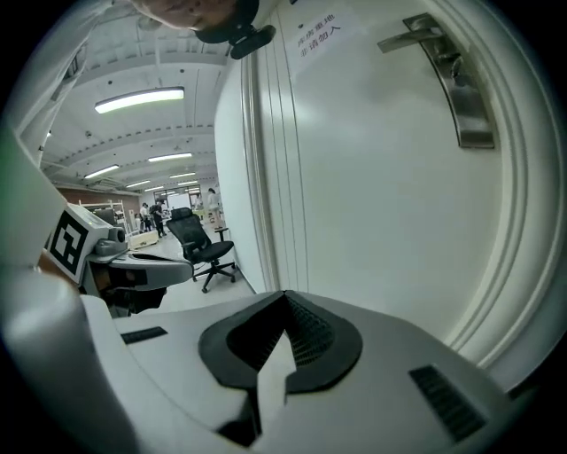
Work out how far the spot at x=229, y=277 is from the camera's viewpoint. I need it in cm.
178.8 centimeters
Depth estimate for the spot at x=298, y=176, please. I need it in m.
0.472 meters
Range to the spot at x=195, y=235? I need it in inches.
68.8 inches
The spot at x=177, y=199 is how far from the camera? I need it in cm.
362.9 centimeters
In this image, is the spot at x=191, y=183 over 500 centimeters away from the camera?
no
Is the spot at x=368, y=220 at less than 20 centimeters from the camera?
no
